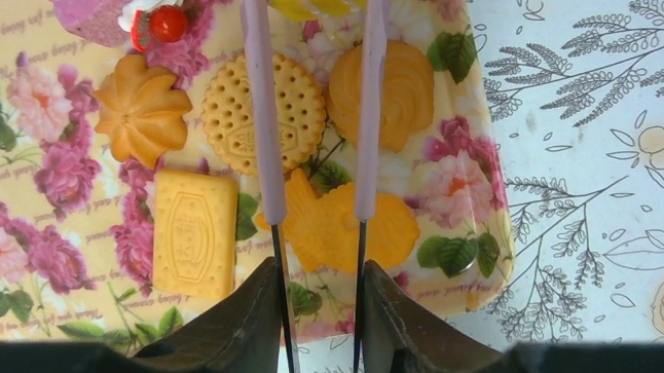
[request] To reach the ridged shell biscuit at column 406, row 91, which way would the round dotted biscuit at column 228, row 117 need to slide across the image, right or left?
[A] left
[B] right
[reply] B
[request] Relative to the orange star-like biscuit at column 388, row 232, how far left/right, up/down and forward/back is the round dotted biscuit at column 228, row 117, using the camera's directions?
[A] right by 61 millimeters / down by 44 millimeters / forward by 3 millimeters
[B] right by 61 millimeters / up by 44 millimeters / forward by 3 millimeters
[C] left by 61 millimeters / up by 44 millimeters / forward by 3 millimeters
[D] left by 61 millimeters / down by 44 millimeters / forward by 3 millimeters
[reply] C
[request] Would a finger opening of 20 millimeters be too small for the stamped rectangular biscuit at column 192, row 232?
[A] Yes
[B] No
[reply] A
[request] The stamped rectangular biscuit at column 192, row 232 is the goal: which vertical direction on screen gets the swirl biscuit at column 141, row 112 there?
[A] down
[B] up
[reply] A
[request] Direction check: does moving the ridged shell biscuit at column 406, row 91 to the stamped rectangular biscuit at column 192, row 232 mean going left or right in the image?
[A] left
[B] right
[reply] A
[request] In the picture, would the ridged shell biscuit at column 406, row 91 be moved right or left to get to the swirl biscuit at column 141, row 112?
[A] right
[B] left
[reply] B
